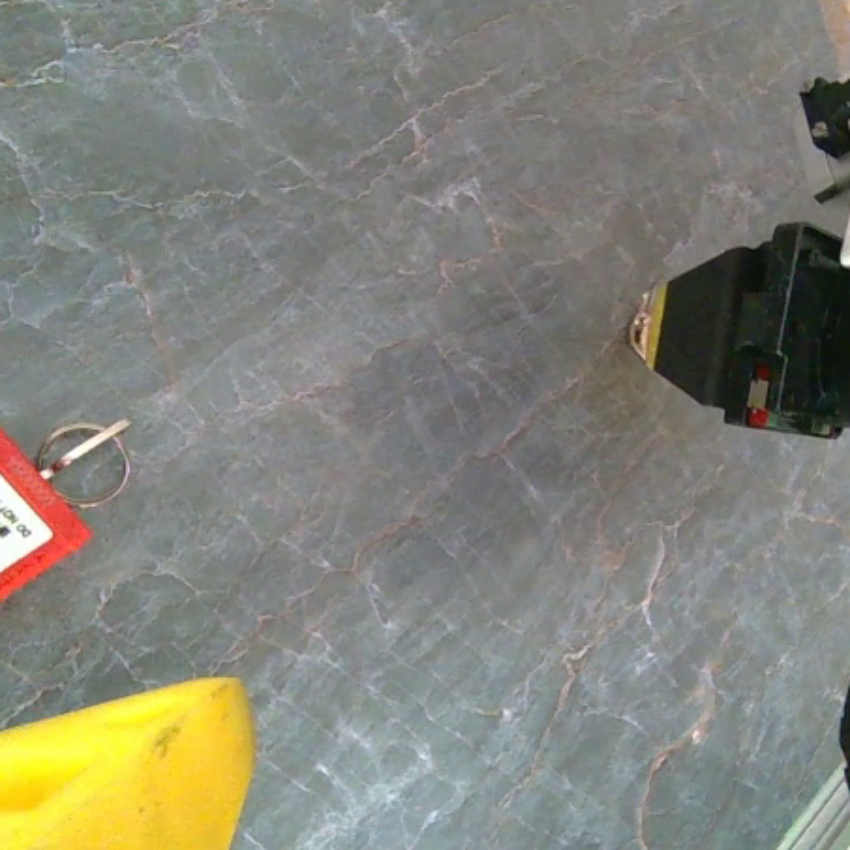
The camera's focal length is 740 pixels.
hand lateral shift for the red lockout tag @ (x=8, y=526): left: 0.129 meters
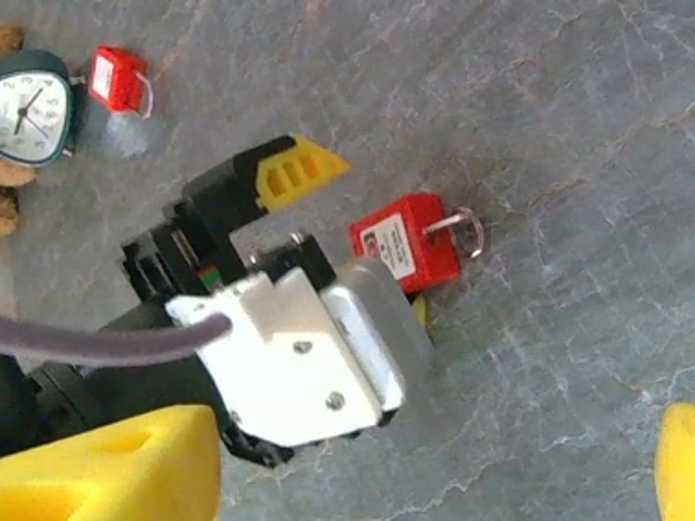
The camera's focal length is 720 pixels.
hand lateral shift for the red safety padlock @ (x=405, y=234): left: 0.014 meters
